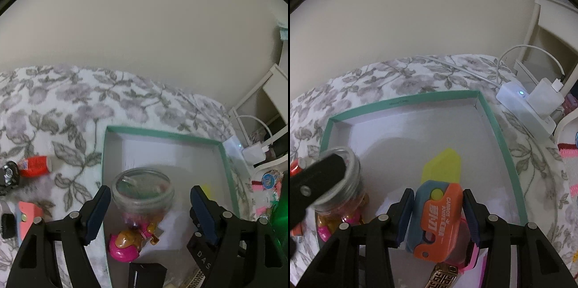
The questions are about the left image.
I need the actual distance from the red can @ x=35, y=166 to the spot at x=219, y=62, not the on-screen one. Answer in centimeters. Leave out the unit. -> 48.6
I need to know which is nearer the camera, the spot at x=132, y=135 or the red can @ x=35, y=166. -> red can @ x=35, y=166
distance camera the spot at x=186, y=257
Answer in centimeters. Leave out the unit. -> 14.5
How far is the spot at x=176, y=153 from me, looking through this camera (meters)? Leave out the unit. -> 0.234
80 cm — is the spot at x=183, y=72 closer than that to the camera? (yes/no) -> Yes.
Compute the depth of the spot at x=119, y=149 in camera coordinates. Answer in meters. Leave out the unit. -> 0.203
